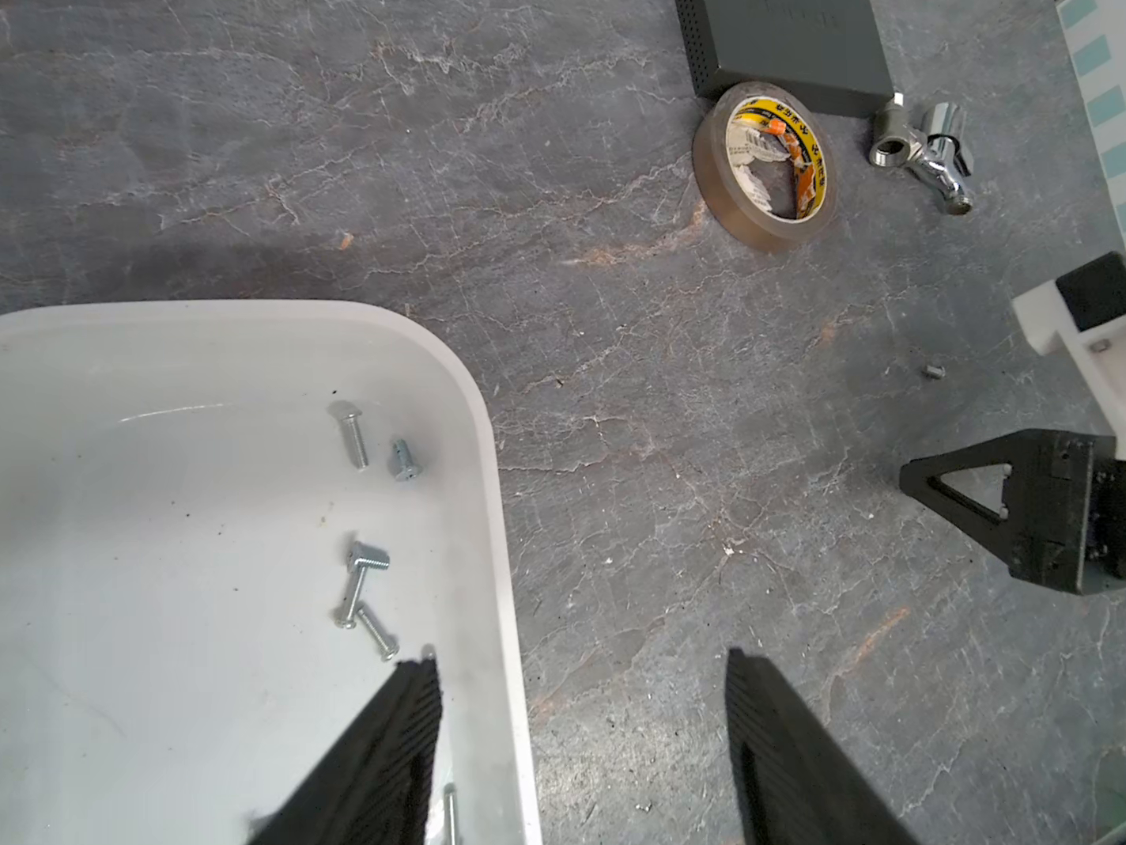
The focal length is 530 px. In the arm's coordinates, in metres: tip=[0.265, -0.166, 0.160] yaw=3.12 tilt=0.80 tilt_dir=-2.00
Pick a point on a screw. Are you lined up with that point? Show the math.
Screw: at (364, 616)
Spot straight below the gripper: (450, 610)
Offset right in the image ≈ -0.032 m
Offset up in the image ≈ -0.002 m
Image right, in the arm's axes = (cos(yaw), sin(yaw)) = (cos(3.12), sin(3.12)) = (-1.000, 0.022)
Image up, in the arm's axes = (-sin(yaw), cos(yaw)) = (-0.022, -1.000)
Move = offset right × image right + offset up × image up = -0.032 × (-1.000, 0.022) + (-0.002) × (-0.022, -1.000) = (0.032, 0.001) m
New position = tip + move = (0.265, -0.166) + (0.032, 0.001) = (0.297, -0.165) m
Length of the move = √(0.032² + 0.001²) = 0.032 m
Lined up (within 0.02 m)? 0.032 ≥ 0.02, so no
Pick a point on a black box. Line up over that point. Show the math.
Black box: at (776, 13)
Spot straight below the gripper: (450, 610)
Offset right in the image ≈ 0.187 m
Offset up in the image ≈ 0.336 m
Image right, in the arm's axes = (cos(yaw), sin(yaw)) = (cos(3.12), sin(3.12)) = (-1.000, 0.022)
Image up, in the arm's axes = (-sin(yaw), cos(yaw)) = (-0.022, -1.000)
Move = offset right × image right + offset up × image up = 0.187 × (-1.000, 0.022) + 0.336 × (-0.022, -1.000) = (-0.194, -0.332) m
New position = tip + move = (0.265, -0.166) + (-0.194, -0.332) = (0.071, -0.498) m
Length of the move = √((-0.194)² + (-0.332)²) = 0.385 m
Lined up before the move (within 0.02 m)? 0.385 ≥ 0.02, so no
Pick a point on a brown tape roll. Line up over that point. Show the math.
Brown tape roll: at (754, 102)
Spot straight below the gripper: (450, 610)
Offset right in the image ≈ 0.171 m
Offset up in the image ≈ 0.275 m
Image right, in the arm's axes = (cos(yaw), sin(yaw)) = (cos(3.12), sin(3.12)) = (-1.000, 0.022)
Image up, in the arm's axes = (-sin(yaw), cos(yaw)) = (-0.022, -1.000)
Move = offset right × image right + offset up × image up = 0.171 × (-1.000, 0.022) + 0.275 × (-0.022, -1.000) = (-0.177, -0.271) m
New position = tip + move = (0.265, -0.166) + (-0.177, -0.271) = (0.088, -0.437) m
Length of the move = √((-0.177)² + (-0.271)²) = 0.324 m
Lined up before the move (within 0.02 m)? 0.324 ≥ 0.02, so no
